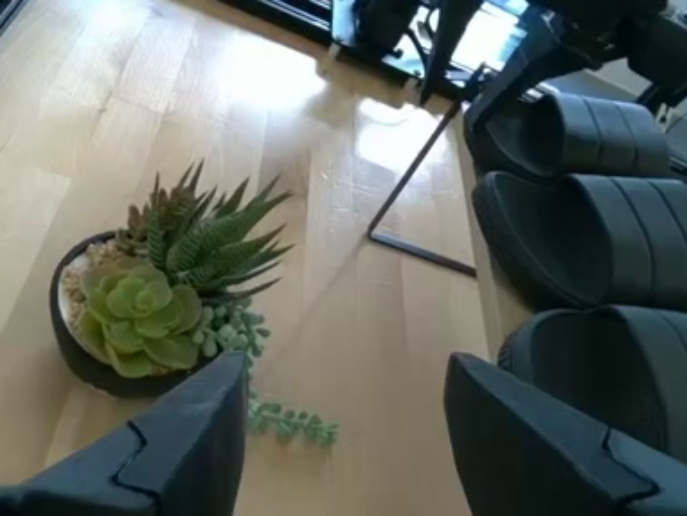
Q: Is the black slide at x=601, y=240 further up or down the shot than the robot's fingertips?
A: up
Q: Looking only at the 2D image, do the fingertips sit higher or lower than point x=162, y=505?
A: higher
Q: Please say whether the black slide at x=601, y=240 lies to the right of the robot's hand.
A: yep
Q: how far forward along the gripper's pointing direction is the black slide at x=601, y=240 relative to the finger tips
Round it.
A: 18cm
